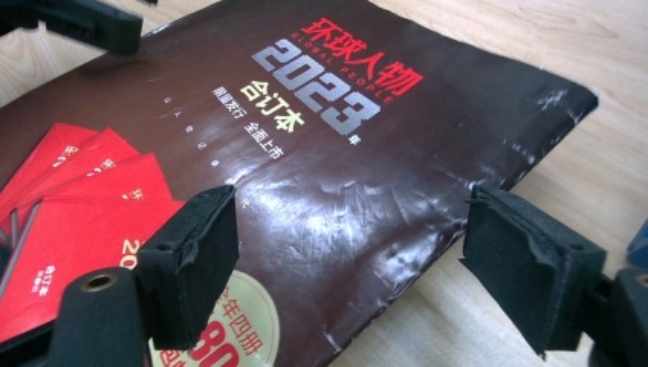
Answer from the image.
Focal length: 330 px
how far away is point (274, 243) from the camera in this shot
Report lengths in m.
0.120 m
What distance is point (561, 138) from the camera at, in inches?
5.1 in
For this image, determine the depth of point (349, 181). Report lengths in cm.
12.9 cm
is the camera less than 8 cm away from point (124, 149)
nope
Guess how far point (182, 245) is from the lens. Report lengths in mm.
65 mm
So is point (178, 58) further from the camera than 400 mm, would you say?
nope
